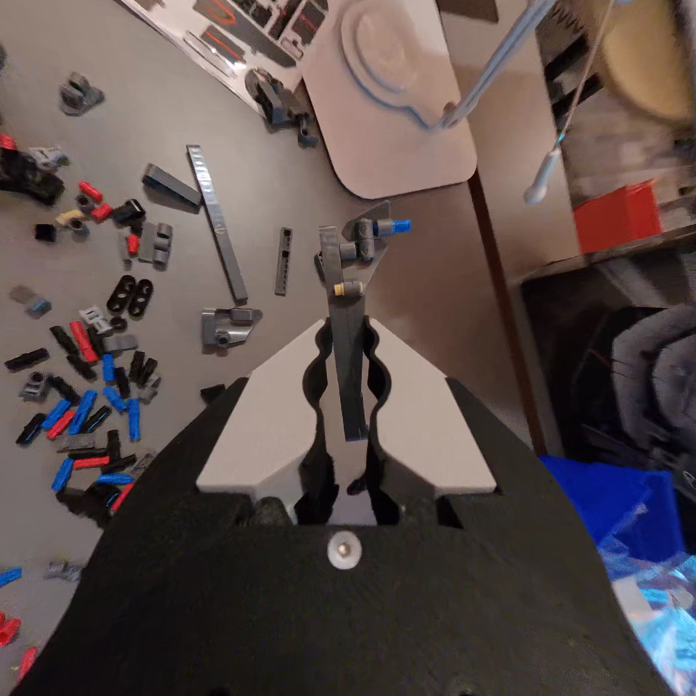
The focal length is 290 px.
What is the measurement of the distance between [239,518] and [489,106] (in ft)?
1.416

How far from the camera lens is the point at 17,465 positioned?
0.503 feet

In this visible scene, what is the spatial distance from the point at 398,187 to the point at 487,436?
24.8 centimetres

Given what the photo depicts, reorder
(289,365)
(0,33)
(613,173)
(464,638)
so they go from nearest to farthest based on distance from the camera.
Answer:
(464,638)
(289,365)
(0,33)
(613,173)

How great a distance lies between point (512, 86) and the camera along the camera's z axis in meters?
0.335

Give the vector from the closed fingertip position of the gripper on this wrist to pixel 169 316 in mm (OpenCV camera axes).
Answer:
(-114, -5, 33)

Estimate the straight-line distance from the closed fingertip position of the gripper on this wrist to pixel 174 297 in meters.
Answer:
0.118

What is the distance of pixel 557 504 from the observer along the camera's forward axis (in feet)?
0.198

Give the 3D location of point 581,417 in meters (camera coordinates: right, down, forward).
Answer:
(0.257, 0.077, 0.321)

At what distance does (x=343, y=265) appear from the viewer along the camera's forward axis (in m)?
0.134

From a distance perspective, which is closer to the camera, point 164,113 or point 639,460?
point 164,113

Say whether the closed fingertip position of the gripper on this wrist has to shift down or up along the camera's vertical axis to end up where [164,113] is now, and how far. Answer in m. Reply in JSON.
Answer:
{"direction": "up", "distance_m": 0.135}

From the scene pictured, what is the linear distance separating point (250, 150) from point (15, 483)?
0.799ft

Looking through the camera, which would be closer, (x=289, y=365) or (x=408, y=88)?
(x=289, y=365)

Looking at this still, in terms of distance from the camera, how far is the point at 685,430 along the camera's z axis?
248 mm

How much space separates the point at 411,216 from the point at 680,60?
16.8 cm

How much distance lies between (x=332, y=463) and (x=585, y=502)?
21.0 cm

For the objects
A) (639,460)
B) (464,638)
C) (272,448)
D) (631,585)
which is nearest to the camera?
(464,638)

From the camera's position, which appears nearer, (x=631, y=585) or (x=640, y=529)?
(x=631, y=585)

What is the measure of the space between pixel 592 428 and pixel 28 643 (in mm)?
464

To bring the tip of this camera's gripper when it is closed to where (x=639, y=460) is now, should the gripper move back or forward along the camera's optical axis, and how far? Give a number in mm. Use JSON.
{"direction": "forward", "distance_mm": 133}

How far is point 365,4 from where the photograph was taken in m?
0.243

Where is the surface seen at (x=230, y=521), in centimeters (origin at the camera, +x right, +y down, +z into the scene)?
(-2.3, 3.4, 5.7)

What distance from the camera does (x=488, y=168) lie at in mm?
314

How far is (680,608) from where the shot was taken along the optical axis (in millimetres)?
213

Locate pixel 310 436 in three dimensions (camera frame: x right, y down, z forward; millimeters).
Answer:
(-9, 22, 74)

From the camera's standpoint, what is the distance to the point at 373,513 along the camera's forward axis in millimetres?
242
